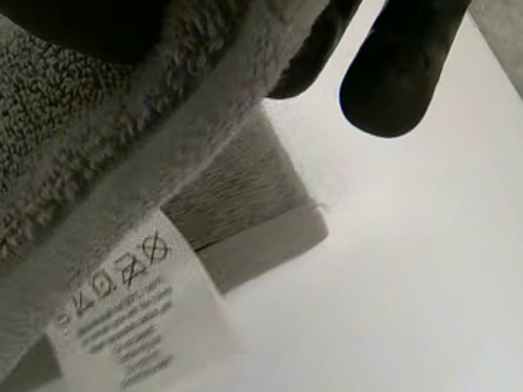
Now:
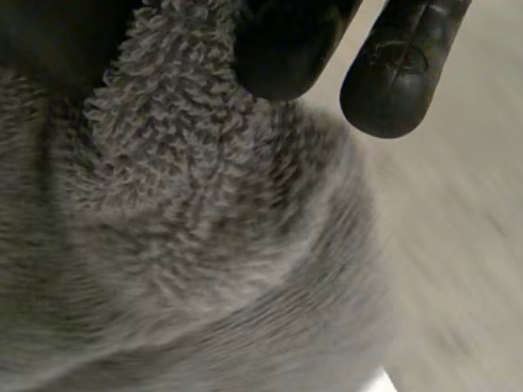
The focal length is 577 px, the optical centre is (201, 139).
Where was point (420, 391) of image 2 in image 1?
[497, 17]
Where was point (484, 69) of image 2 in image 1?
out of view
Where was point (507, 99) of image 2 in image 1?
out of view
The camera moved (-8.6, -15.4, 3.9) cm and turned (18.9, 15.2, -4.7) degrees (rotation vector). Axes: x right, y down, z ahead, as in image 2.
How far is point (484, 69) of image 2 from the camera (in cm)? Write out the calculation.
In image 1: out of view, so can't triangulate
Estimated depth ≈ 56.5 cm
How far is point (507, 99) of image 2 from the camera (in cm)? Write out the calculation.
In image 1: out of view, so can't triangulate
Estimated depth ≈ 55.0 cm
